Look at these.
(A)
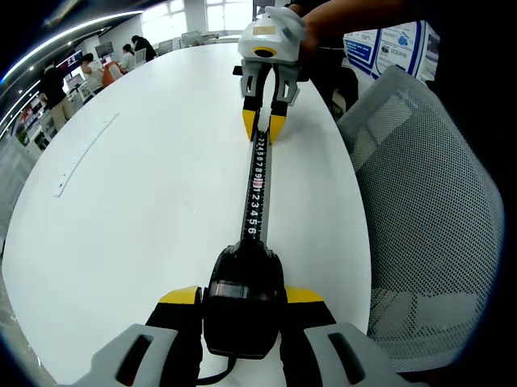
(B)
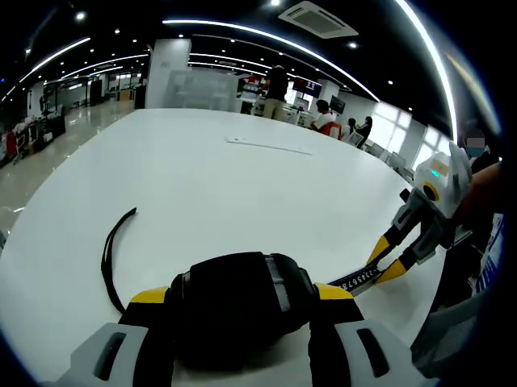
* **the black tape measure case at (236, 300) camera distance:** 6.5 cm
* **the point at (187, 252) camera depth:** 16.2 cm
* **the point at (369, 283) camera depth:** 16.8 cm
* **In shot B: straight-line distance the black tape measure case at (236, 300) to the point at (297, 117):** 378.5 cm
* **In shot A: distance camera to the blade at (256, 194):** 20.7 cm
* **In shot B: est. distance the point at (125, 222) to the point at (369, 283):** 31.9 cm
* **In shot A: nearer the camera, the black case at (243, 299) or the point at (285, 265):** the black case at (243, 299)
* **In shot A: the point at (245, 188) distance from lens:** 21.4 cm
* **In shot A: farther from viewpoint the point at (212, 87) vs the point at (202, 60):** the point at (202, 60)
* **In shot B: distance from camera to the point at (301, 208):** 26.8 cm
